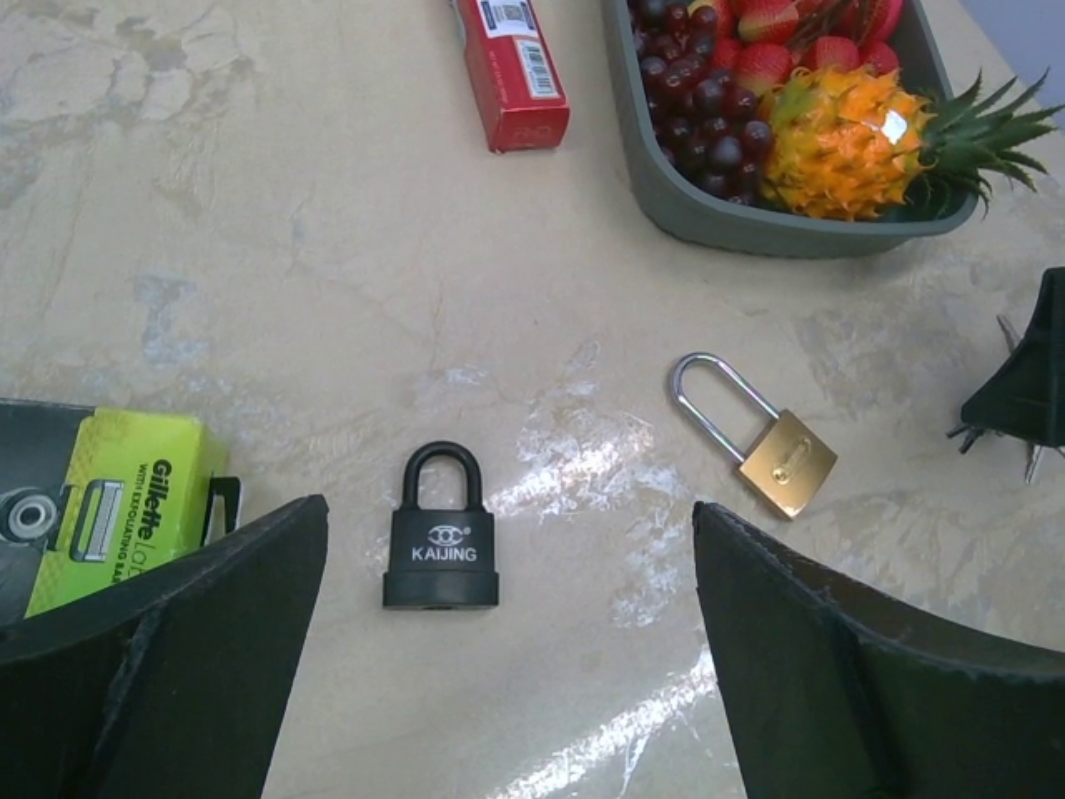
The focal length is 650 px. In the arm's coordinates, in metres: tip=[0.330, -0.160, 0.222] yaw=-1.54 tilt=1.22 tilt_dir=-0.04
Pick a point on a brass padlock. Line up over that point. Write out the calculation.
Brass padlock: at (789, 461)
Going straight down, the gripper lands at: (450, 590)
Error right in the image ≈ 0.204 m
Error up in the image ≈ 0.081 m
Image right, in the arm's axes = (cos(yaw), sin(yaw)) = (cos(-1.54), sin(-1.54)) = (0.031, -1.000)
Image up, in the arm's axes = (-sin(yaw), cos(yaw)) = (1.000, 0.031)
Move = error right × image right + error up × image up = 0.204 × (0.031, -1.000) + 0.081 × (1.000, 0.031) = (0.087, -0.201) m
Goal = tip + move = (0.330, -0.160) + (0.087, -0.201) = (0.417, -0.361) m
Distance to move = √(0.087² + (-0.201)²) = 0.219 m
Lined up to begin with (within 0.02 m)? 0.219 ≥ 0.02, so no
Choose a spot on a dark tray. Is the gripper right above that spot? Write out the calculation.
Dark tray: at (696, 217)
Going straight down, the gripper lands at: (450, 590)
Error right in the image ≈ 0.142 m
Error up in the image ≈ 0.228 m
Image right, in the arm's axes = (cos(yaw), sin(yaw)) = (cos(-1.54), sin(-1.54)) = (0.031, -1.000)
Image up, in the arm's axes = (-sin(yaw), cos(yaw)) = (1.000, 0.031)
Move = error right × image right + error up × image up = 0.142 × (0.031, -1.000) + 0.228 × (1.000, 0.031) = (0.232, -0.135) m
Goal = tip + move = (0.330, -0.160) + (0.232, -0.135) = (0.562, -0.295) m
Distance to move = √(0.232² + (-0.135)²) = 0.268 m
Lined up (within 0.02 m)? 0.268 ≥ 0.02, so no
